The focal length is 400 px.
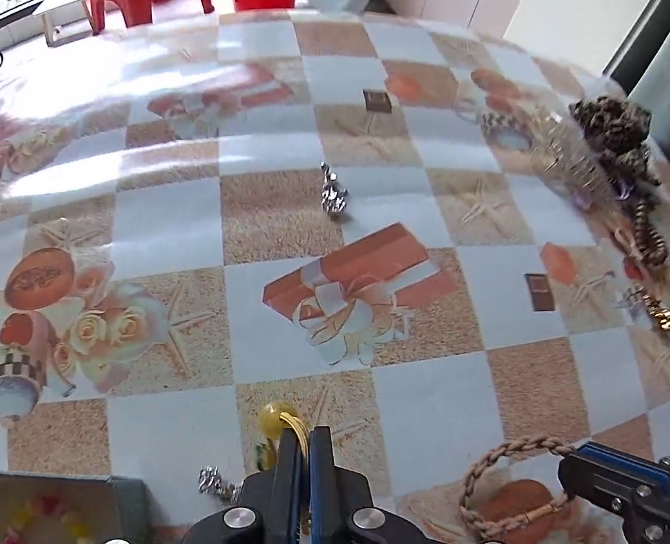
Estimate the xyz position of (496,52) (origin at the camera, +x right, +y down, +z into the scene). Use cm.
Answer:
(17.7, -24.6, 36.3)

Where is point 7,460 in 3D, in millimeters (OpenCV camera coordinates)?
(-175, 93, 139)

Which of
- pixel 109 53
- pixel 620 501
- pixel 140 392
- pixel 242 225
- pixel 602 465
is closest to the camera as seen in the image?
pixel 620 501

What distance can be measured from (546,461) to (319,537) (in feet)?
0.570

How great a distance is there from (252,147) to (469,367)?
0.620 ft

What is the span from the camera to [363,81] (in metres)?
0.295

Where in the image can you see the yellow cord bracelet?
(279, 422)

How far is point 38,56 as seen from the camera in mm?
287

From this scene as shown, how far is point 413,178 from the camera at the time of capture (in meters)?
0.256

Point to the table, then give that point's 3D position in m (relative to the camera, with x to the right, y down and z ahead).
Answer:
(431,400), at (0.050, 0.063, 0.190)

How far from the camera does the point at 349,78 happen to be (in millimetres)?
294

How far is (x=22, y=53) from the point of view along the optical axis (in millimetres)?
1225

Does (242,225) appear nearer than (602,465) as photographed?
No

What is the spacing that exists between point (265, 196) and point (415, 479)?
0.177 m

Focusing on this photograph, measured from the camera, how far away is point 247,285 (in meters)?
0.205

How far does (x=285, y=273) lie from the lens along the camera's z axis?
211 millimetres

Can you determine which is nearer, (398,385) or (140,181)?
(398,385)

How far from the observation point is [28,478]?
11.5cm

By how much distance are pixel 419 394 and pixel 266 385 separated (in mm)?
77
